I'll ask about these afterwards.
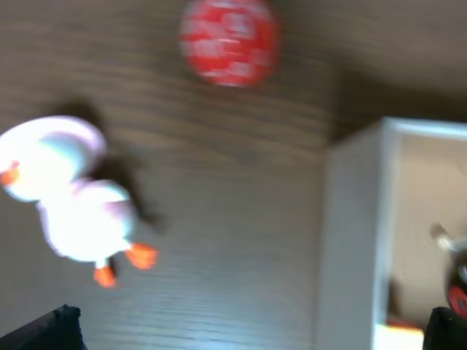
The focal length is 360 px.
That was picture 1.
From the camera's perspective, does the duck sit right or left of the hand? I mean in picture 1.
left
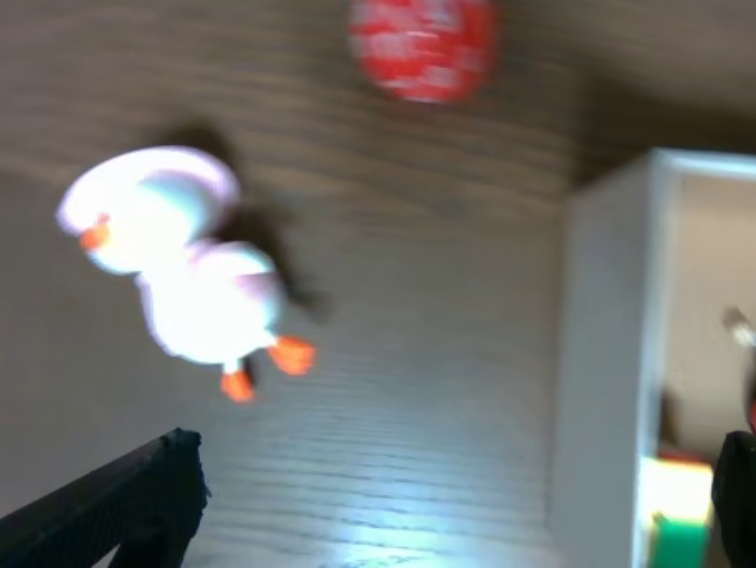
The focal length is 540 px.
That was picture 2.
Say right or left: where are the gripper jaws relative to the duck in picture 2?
right
